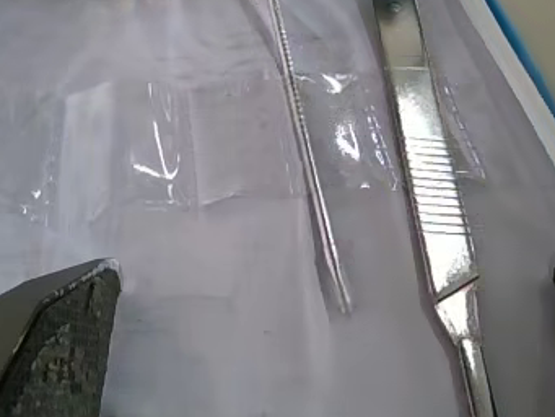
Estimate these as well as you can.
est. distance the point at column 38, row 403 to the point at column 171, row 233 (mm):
45
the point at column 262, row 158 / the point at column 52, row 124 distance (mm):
41
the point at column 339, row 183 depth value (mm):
111
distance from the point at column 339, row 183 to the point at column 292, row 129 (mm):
17
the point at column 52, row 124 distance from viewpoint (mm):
121
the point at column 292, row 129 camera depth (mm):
122
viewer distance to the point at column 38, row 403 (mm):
68
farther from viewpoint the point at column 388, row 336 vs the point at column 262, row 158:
point at column 262, row 158
